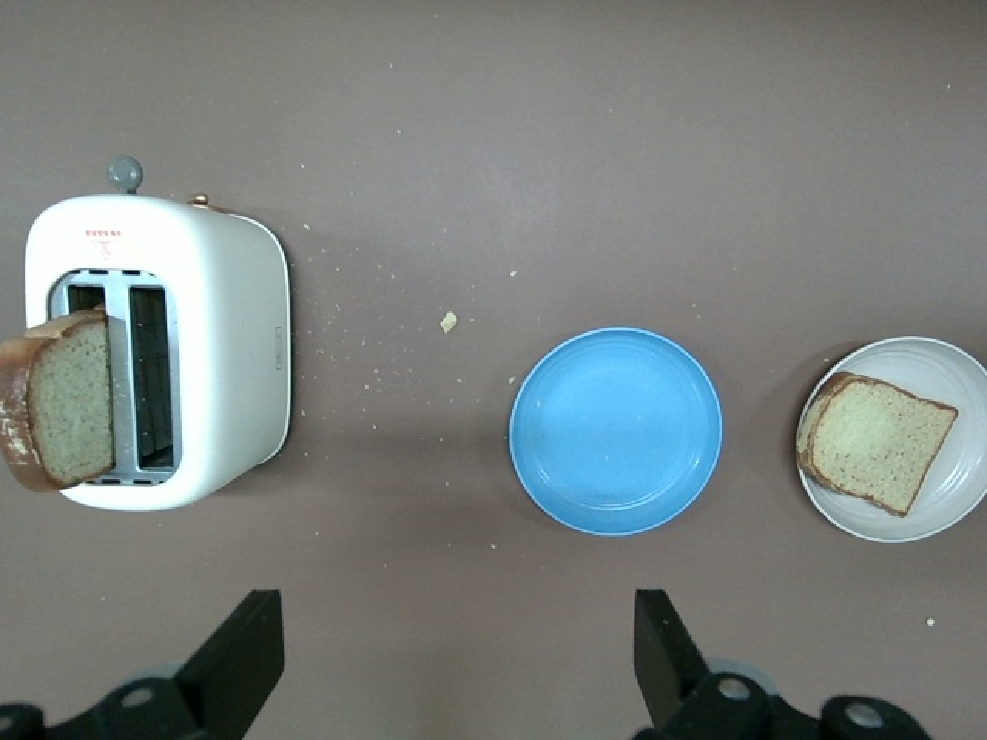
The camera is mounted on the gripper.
### To be placed on the toaster, does the blue plate at <614, 420> have to go down or up in the frame?
Up.

### The blue plate at <614, 420> is the target. Which way does the toaster have to move in the image to reach it, right or left?
Right.

### Does the gripper overshoot the toaster with its fingertips when it advances 5 in in its pointing direction? Return a boolean.
False

